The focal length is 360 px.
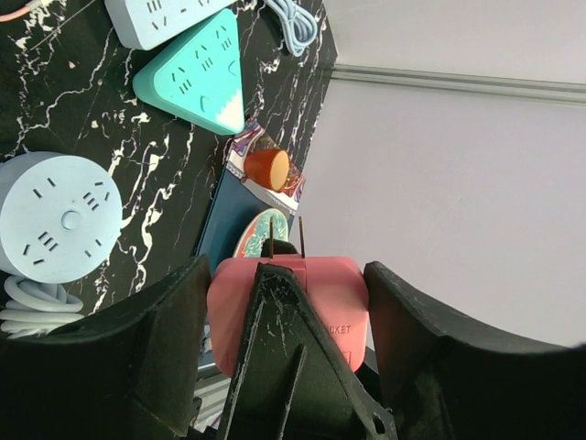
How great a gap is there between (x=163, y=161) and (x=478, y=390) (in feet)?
1.289

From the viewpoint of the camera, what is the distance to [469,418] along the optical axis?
0.217ft

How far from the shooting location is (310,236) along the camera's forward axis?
81.3cm

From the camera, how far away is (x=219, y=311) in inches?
5.43

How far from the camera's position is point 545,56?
663 mm

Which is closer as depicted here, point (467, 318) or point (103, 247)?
point (467, 318)

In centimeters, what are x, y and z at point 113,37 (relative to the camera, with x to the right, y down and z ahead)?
(-15.7, -16.2, 30.7)

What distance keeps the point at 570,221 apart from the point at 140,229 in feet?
2.459

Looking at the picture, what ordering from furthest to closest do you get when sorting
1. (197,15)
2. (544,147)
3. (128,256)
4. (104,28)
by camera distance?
(544,147) → (128,256) → (197,15) → (104,28)

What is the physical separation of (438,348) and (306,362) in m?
0.059

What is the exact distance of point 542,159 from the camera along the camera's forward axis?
2.342 feet

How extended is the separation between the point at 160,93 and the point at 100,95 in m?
0.051

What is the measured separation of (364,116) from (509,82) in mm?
307

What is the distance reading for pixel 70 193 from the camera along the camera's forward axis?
27.2 centimetres

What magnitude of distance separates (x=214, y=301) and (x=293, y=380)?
0.042 meters

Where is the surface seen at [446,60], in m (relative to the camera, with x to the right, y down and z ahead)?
(0.322, -0.346, 0.749)

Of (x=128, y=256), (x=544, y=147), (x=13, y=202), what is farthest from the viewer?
(x=544, y=147)

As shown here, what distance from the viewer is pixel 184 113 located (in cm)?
36.7

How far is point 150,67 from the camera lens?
1.078ft

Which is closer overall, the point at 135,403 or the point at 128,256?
the point at 135,403

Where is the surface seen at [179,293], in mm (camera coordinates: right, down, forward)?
(-34, 21, 105)

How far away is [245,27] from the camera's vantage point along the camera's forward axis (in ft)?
1.577

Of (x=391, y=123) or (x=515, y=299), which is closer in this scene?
(x=515, y=299)
